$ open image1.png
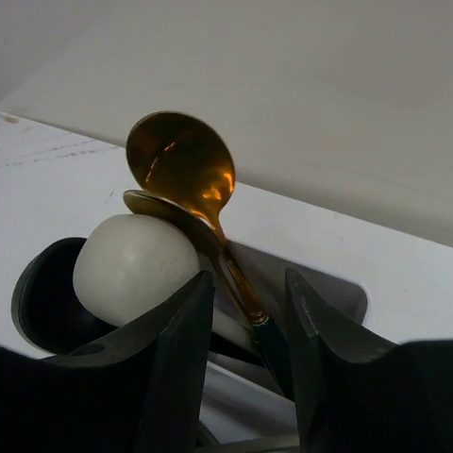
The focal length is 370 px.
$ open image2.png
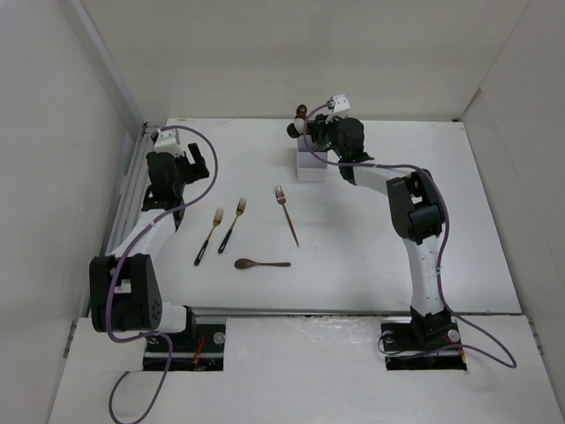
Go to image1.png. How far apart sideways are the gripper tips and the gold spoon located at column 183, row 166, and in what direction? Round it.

Left: 1 inch.

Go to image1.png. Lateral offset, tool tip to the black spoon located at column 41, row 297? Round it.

Left: 3 inches.

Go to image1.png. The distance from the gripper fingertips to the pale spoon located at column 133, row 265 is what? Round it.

About 2 inches.

